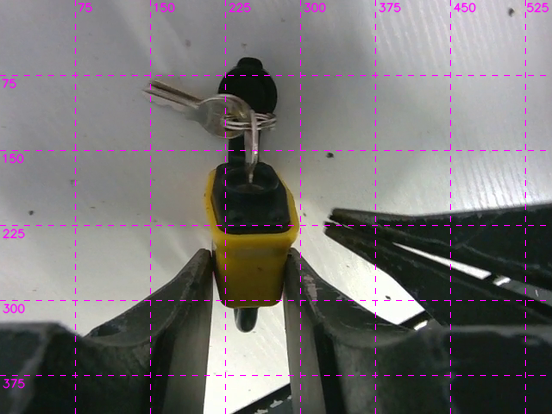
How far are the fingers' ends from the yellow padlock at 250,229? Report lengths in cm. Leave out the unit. 3.0
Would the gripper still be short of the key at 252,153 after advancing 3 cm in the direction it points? no
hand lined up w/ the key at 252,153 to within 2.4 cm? no
